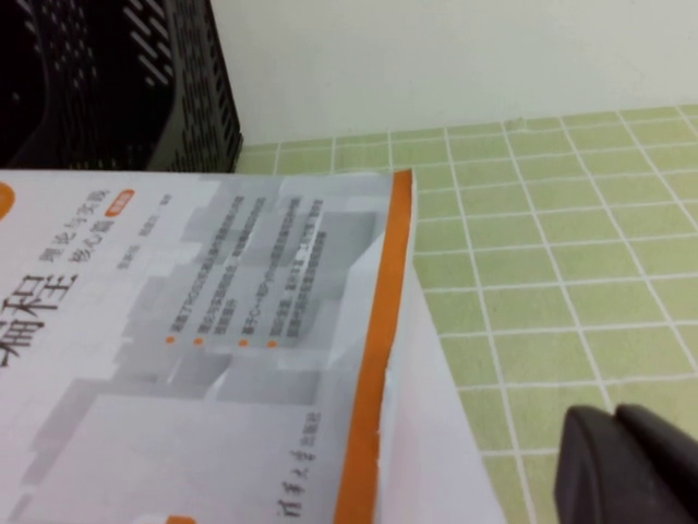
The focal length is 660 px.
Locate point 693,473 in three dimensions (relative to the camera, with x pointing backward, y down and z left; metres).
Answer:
(-0.090, 0.028, -0.048)

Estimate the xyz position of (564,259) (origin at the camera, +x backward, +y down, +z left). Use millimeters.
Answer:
(-441, -7, -149)

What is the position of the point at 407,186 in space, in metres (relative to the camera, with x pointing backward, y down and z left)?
(-0.275, -0.035, -0.028)

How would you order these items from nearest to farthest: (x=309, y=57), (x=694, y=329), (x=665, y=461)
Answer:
(x=665, y=461) → (x=694, y=329) → (x=309, y=57)

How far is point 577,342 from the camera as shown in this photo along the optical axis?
1.261ft

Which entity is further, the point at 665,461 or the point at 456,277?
the point at 456,277

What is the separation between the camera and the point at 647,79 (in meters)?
0.576

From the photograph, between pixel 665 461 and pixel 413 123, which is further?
pixel 413 123

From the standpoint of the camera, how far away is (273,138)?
0.583 metres

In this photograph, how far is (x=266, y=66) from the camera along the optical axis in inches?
21.42

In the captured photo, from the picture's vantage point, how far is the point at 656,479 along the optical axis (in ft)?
0.291

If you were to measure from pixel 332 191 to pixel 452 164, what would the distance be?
0.281m

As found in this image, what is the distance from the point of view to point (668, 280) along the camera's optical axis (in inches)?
16.54

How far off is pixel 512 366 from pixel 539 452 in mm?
56

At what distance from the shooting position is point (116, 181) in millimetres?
293

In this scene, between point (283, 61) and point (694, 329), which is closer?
point (694, 329)

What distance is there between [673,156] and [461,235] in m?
0.199

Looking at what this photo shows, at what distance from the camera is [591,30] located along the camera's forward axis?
1.794ft

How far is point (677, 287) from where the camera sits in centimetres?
41.4

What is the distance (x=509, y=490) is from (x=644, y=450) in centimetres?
23.6

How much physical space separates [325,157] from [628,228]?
24.1 cm

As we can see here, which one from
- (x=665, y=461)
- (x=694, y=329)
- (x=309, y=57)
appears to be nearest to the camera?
(x=665, y=461)
